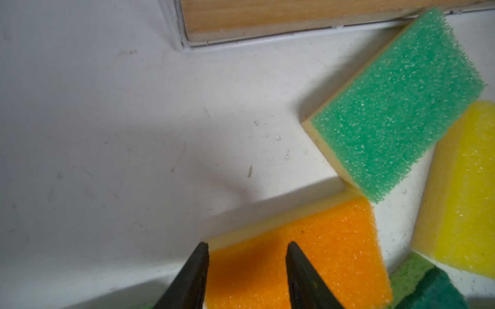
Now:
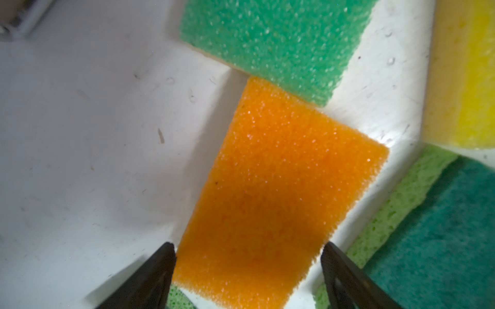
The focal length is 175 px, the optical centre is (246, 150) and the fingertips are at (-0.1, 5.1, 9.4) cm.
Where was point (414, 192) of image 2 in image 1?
[406, 283]
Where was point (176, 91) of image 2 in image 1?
[278, 146]
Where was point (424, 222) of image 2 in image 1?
[415, 307]
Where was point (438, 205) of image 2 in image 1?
[424, 296]
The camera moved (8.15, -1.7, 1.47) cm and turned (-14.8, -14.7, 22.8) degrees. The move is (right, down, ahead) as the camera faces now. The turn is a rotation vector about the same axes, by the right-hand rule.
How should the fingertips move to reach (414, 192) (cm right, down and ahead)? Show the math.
In image 1: (406, 283)
Lens distortion: small
Corrected for the turn = (406, 283) rotated by (14.8, 14.7, -22.8) degrees = (530, 164)
Disparity in x = 530 - 414 = 116 px
Pixels from centre = 530 - 246 = 284 px
Depth = (focal length * move right - pixels from centre * move ahead) / disparity = (175 * 8.15 - 284 * 1.47) / 116 = (1426.25 - 417.48) / 116 = 1008.77 / 116 = 8.7 cm
Right of the camera = (x - centre x) * depth / focal length = (414 - 246) * 8.7 / 175 = 8.4 cm
Down from the camera = (y - centre y) * depth / focal length = (192 - 150) * 8.7 / 175 = 2.1 cm
Offset = (right, down, depth) - fingertips = (8.4, 2.1, 8.7) - (-0.1, 5.1, 9.4) = (8.5, -3.0, -0.7) cm
If I closed now, would that point be between the fingertips? no
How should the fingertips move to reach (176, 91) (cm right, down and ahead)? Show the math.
In image 1: (278, 146)
Lens distortion: small
Corrected for the turn = (278, 146) rotated by (14.8, 14.7, -22.8) degrees = (315, 74)
Disparity in x = 315 - 176 = 139 px
Pixels from centre = 315 - 246 = 69 px
Depth = (focal length * move right - pixels from centre * move ahead) / disparity = (175 * 8.15 - 69 * 1.47) / 139 = (1426.25 - 101.43) / 139 = 1324.82 / 139 = 9.5 cm
Right of the camera ≈ -3.8 cm
Down from the camera ≈ -3.0 cm
Offset = (right, down, depth) - fingertips = (-3.8, -3.0, 9.5) - (-0.1, 5.1, 9.4) = (-3.7, -8.1, 0.1) cm
If I closed now, would that point be between the fingertips? no
